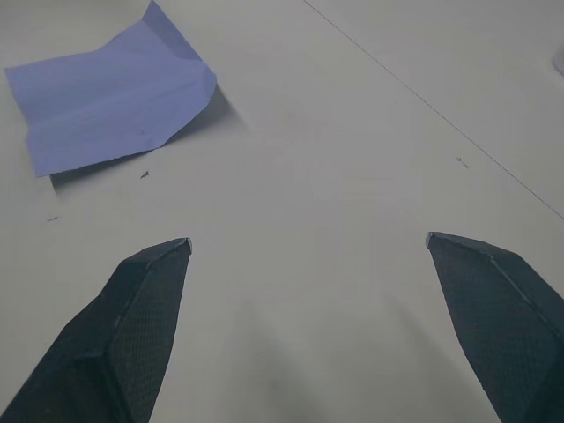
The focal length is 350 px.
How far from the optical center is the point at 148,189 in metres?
0.201

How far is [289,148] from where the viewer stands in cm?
22.8

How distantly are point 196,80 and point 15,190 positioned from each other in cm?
13.2

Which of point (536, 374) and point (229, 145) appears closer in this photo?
point (536, 374)

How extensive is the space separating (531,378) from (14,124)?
0.934ft

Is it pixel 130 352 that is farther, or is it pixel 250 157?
pixel 250 157

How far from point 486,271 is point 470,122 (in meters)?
0.230

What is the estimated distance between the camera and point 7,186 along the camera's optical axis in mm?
194

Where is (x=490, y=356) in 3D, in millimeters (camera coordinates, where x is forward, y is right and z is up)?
(72, 44, -31)

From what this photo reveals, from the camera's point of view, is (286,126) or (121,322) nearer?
(121,322)

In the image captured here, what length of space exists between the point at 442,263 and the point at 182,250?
72mm

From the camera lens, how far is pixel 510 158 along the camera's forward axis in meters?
0.245

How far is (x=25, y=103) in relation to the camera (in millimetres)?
221

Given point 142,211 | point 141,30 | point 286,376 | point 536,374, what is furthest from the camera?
point 141,30

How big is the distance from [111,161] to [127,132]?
0.077 ft

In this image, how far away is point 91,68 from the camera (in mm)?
244

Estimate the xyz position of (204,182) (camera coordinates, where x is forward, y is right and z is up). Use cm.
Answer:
(20.7, -4.6, 1.6)

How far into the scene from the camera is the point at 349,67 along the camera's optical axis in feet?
0.963

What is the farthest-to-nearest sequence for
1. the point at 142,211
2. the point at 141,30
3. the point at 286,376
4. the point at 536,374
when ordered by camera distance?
the point at 141,30
the point at 142,211
the point at 286,376
the point at 536,374

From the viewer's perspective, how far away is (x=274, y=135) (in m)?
0.233

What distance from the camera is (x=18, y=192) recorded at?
0.634 ft

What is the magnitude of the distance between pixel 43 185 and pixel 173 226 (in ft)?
0.272

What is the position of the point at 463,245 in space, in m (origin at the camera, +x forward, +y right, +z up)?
(0.083, 0.044, -0.009)
